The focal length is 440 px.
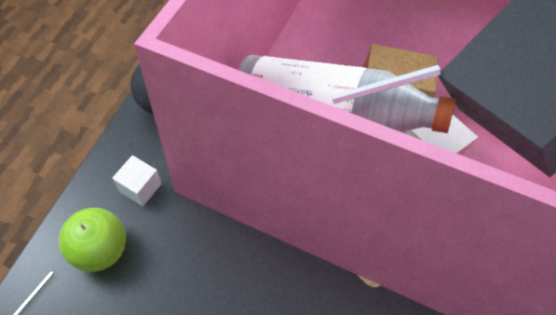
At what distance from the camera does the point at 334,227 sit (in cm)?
38.3

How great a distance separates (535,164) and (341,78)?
0.553 ft

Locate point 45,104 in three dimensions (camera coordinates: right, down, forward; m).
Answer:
(-0.724, -0.164, 1.335)

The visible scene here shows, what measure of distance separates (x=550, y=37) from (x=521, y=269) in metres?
0.163

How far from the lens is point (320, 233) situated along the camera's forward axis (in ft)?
1.327

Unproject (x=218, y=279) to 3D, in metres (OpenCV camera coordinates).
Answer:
(-0.059, 0.121, 0.432)

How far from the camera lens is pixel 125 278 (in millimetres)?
424

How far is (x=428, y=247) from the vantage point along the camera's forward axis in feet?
1.126

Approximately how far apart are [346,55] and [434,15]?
0.493ft

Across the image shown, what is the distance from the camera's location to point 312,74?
40.7cm

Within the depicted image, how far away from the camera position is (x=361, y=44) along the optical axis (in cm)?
60.6

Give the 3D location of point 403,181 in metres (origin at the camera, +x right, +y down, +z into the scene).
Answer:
(0.079, 0.015, 0.288)

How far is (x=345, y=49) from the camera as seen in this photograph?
598mm

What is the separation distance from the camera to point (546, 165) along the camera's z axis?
34.2cm

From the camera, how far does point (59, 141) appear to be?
1273 millimetres
